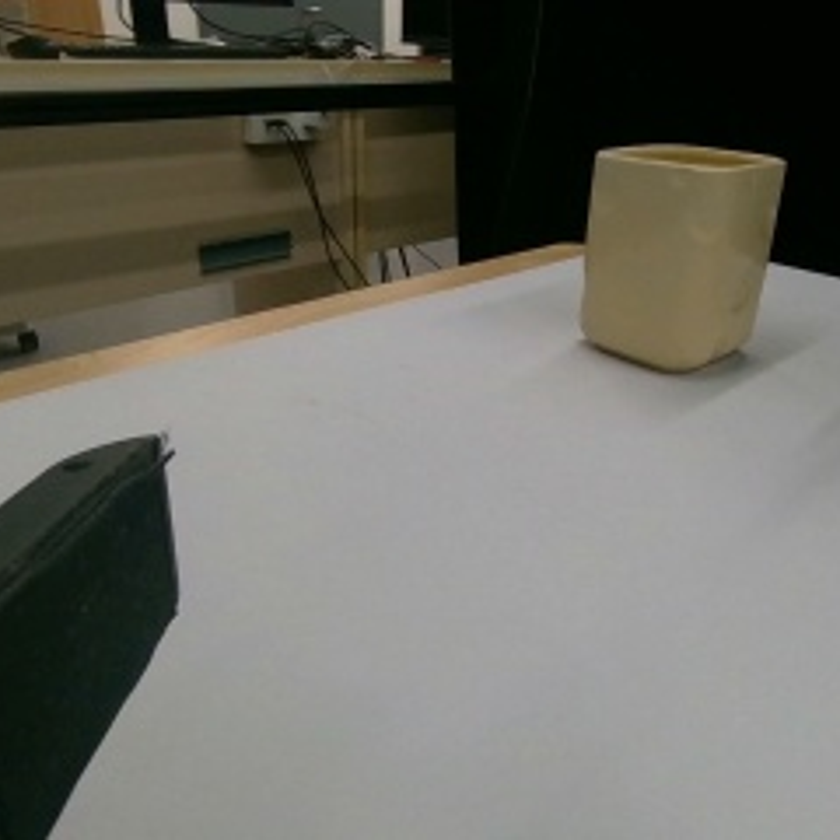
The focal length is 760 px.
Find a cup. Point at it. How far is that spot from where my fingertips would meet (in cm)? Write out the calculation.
Where the fingertips would meet: pixel (507, 470), depth ≈ 11.4 cm
Cup: pixel (673, 253), depth ≈ 38.5 cm
Ahead = object depth − fingertip depth = 38.5 − 11.4 = 27.1 cm
Right of the fingertips ≈ 10.8 cm
Down from the fingertips ≈ -9.2 cm
Total distance = √(ahead² + right² + down²) = √(27.1² + 10.8² + (-9.2)²) = 30.6 cm
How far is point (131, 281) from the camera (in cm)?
144.2
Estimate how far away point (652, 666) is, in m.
0.22
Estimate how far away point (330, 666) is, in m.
0.22
